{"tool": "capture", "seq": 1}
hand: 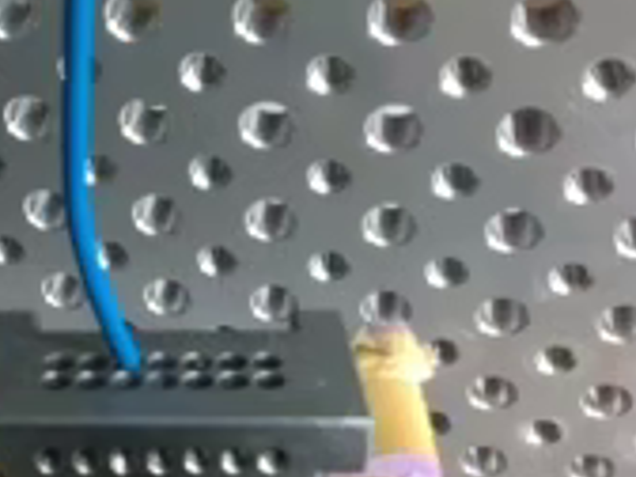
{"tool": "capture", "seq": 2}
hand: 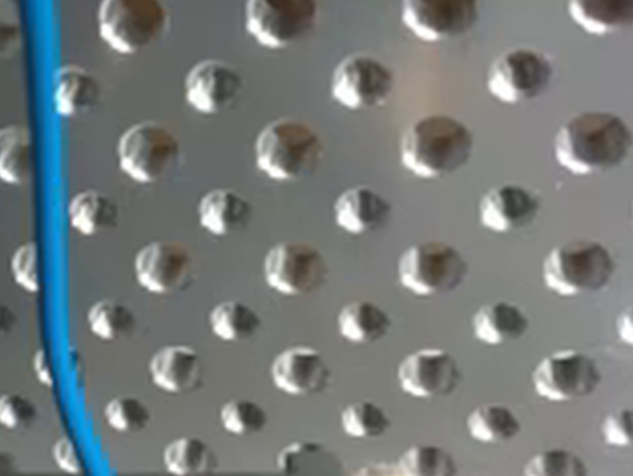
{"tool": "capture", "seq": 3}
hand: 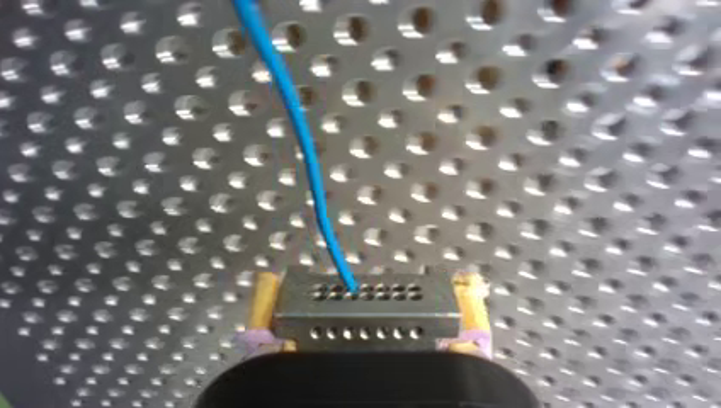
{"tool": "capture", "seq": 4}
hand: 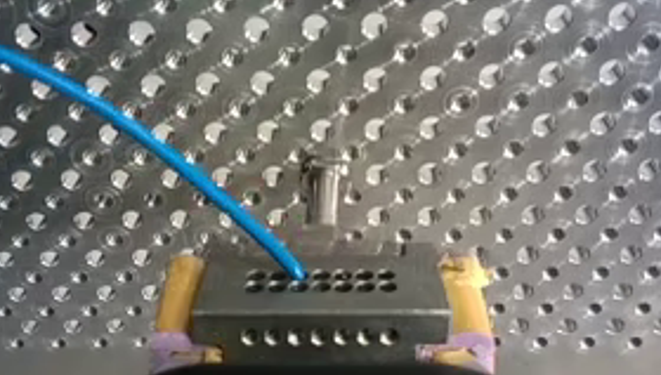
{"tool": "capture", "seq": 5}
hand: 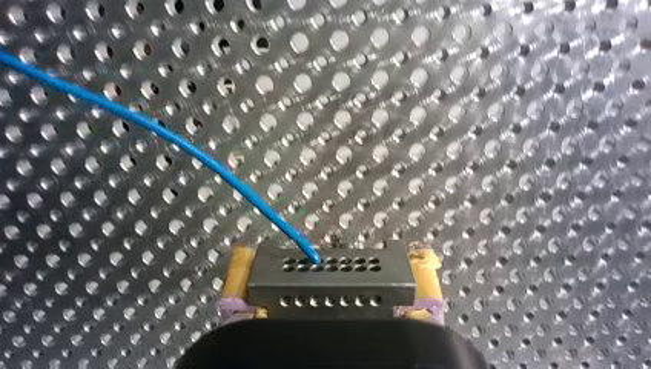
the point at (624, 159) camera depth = 0.249 metres.
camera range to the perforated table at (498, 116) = 0.242 metres.
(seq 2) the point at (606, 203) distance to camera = 0.175 metres.
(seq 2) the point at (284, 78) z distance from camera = 0.167 metres.
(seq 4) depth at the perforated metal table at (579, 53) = 0.241 metres.
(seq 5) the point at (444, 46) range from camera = 0.230 metres.
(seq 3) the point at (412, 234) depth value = 0.199 metres.
